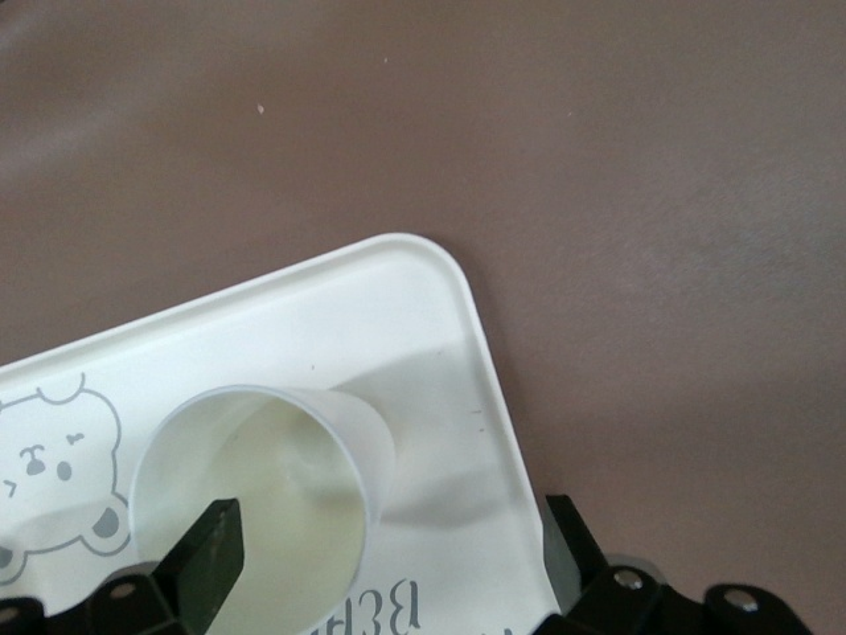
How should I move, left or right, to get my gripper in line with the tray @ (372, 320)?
Left.

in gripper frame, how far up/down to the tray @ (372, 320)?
Up by 5.1 centimeters.

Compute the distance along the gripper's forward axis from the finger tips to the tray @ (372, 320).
7.3 centimeters.

